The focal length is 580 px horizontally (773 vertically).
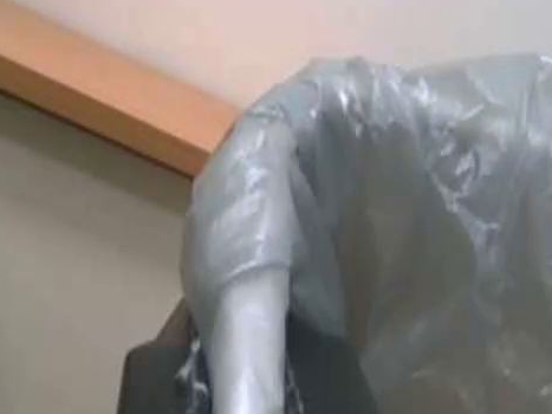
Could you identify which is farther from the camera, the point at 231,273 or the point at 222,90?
the point at 222,90

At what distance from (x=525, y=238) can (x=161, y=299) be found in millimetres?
205

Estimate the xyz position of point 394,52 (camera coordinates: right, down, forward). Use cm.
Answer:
(12.6, -12.5, 67.7)

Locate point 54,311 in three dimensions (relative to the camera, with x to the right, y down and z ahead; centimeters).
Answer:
(-13.0, 4.6, 32.1)

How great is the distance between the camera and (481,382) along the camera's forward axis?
0.654 ft

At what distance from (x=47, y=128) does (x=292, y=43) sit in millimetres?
388

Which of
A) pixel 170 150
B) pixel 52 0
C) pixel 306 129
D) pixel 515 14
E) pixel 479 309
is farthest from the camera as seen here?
pixel 515 14

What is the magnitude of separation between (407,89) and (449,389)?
77mm

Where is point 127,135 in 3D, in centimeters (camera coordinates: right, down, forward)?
(-7.9, -2.8, 30.0)

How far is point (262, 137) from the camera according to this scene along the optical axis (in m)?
0.146

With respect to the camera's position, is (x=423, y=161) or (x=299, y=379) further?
(x=423, y=161)

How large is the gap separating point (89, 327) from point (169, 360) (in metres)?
0.218

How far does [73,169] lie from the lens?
309 millimetres

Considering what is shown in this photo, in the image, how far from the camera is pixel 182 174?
1.038ft

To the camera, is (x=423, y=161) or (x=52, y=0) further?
(x=52, y=0)

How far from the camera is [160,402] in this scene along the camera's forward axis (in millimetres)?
115

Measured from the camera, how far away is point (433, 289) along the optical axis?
0.191m

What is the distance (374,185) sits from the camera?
0.175 meters

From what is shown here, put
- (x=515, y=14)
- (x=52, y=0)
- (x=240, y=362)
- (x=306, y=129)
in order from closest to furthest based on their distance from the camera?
(x=240, y=362) → (x=306, y=129) → (x=52, y=0) → (x=515, y=14)

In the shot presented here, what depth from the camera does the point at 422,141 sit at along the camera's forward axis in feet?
0.580

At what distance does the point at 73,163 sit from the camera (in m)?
0.308

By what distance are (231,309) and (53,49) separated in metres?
0.331

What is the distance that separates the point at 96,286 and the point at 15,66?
10.1cm
